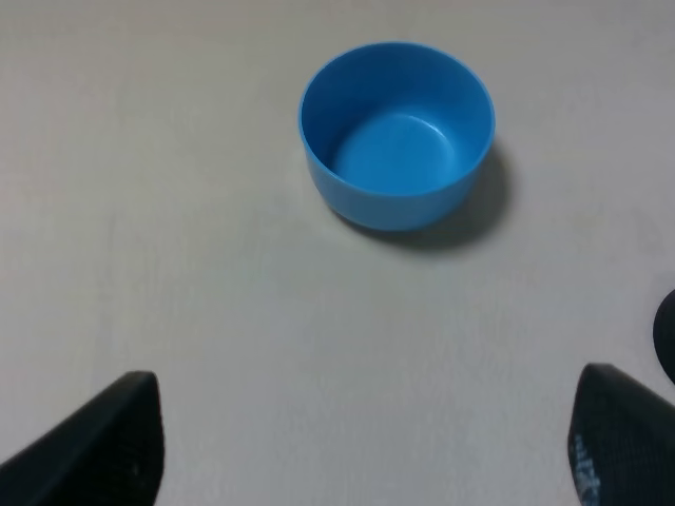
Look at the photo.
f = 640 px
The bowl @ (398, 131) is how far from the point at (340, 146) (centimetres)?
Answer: 4.1 centimetres
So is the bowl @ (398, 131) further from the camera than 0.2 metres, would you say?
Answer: yep
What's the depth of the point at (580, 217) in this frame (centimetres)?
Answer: 42.1 centimetres
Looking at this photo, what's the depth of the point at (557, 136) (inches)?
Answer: 18.0 inches
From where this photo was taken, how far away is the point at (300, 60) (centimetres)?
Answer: 48.7 centimetres
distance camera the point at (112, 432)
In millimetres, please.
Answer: 102 millimetres
